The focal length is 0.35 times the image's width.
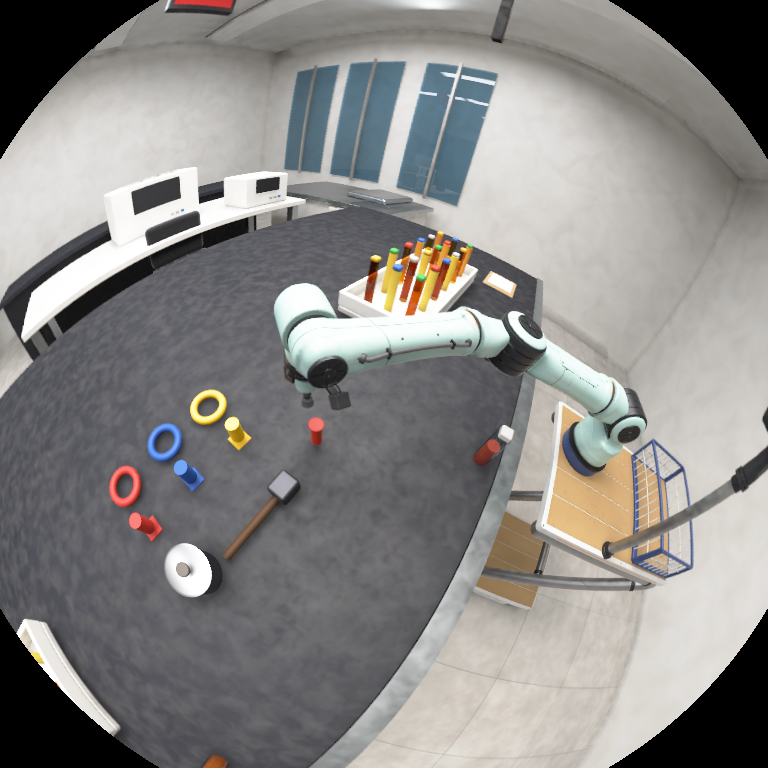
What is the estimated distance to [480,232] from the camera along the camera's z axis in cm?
333.3

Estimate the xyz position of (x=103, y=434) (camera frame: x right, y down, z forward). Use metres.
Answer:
(-0.827, 0.149, 0.467)

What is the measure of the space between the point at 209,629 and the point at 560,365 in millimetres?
883

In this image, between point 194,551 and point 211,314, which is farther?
point 211,314

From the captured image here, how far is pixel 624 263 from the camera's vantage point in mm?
2351

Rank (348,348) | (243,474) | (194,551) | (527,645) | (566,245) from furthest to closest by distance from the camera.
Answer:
(566,245) → (527,645) → (243,474) → (194,551) → (348,348)

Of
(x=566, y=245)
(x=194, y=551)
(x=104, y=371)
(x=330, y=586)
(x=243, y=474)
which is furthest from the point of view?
(x=566, y=245)

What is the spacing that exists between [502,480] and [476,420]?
8.09 inches

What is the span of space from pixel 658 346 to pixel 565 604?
3.727 m

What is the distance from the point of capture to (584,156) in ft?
5.951

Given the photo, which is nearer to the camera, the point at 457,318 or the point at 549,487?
the point at 457,318

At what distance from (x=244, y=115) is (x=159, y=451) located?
652.0 cm

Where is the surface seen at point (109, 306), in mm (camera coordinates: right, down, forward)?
(-1376, -389, 794)

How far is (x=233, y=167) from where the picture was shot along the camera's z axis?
3.689m

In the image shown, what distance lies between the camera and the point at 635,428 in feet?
1.456

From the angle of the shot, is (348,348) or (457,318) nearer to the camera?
(348,348)

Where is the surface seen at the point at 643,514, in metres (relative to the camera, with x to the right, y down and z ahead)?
(0.845, 0.425, 0.501)

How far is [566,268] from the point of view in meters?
2.939

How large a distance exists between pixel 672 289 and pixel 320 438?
4.694m

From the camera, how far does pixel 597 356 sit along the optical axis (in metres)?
3.178

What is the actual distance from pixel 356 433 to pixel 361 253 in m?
1.168

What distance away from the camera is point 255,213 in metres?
2.125

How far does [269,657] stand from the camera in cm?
28.9
